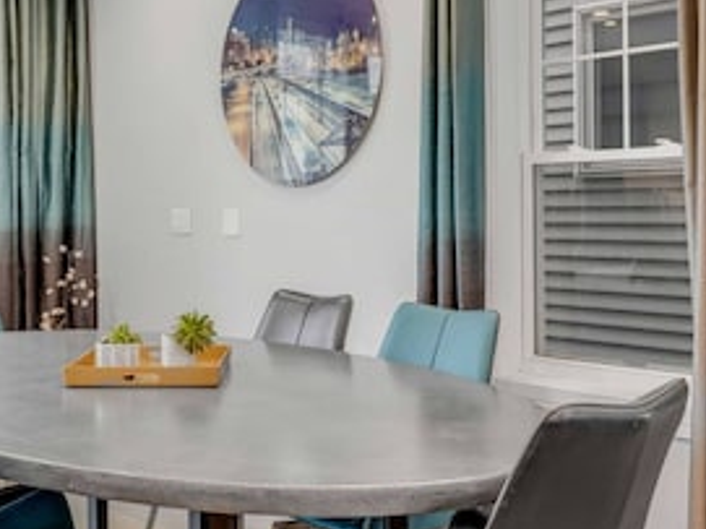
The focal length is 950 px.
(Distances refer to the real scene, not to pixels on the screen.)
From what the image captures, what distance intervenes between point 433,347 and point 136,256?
238 cm

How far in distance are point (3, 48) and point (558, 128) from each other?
2828 mm

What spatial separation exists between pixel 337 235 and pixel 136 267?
1428 millimetres

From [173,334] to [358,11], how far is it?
1.65m

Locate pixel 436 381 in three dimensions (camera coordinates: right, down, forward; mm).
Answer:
(196, 279, 2332)

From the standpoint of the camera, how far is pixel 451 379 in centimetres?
237

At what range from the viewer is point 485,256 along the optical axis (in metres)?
3.21

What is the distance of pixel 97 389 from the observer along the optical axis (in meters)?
2.23

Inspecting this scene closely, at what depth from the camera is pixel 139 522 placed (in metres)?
3.72

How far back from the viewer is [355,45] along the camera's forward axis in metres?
3.55

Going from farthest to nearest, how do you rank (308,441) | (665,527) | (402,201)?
1. (402,201)
2. (665,527)
3. (308,441)

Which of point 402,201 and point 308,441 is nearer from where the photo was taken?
point 308,441

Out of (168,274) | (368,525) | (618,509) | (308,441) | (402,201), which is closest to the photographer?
(618,509)

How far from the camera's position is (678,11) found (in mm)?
2652

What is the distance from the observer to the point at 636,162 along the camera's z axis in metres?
3.02

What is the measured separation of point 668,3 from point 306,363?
1.56m

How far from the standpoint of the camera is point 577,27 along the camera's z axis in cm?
316

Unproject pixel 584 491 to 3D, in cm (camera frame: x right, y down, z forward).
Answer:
(31, 31, 134)

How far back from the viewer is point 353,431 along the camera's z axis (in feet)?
5.98

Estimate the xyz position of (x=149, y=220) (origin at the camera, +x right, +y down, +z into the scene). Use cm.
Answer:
(-101, -22, 462)

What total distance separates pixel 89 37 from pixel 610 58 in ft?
9.55

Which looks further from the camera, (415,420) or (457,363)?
(457,363)

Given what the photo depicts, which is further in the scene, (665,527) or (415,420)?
(665,527)
